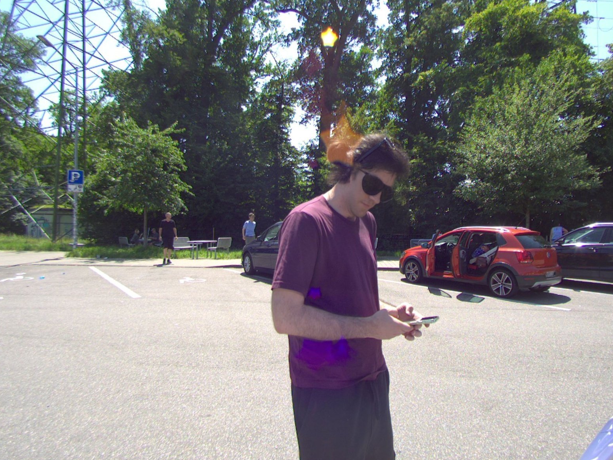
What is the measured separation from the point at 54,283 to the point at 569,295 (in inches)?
471

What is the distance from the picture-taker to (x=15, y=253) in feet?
58.4

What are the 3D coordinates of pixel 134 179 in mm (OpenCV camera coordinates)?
(-7896, -2233, 17984)

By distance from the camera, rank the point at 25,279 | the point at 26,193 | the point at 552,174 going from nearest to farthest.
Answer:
the point at 25,279 → the point at 552,174 → the point at 26,193

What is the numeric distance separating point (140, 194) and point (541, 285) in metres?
16.2

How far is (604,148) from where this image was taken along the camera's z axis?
1972 cm

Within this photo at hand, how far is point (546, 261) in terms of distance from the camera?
8.08 meters

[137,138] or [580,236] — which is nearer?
[580,236]

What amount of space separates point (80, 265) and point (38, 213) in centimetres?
2527

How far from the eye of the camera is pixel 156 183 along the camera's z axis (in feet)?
60.9

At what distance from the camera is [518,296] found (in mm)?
8134

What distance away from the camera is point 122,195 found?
1739cm

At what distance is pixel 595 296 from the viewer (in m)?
8.37

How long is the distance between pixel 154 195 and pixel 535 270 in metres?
15.7

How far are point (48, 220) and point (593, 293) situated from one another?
1674 inches

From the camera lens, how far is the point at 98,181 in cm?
2995

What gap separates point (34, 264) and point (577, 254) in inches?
671

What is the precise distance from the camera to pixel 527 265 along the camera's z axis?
795 centimetres

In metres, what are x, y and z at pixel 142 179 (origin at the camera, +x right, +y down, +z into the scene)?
(-7.83, -2.35, 18.72)

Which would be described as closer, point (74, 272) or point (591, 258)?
point (591, 258)

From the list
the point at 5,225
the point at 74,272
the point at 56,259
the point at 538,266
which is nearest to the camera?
the point at 538,266

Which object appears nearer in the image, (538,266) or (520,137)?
(538,266)

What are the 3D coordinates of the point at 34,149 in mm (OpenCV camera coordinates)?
(-40734, -11641, 58849)
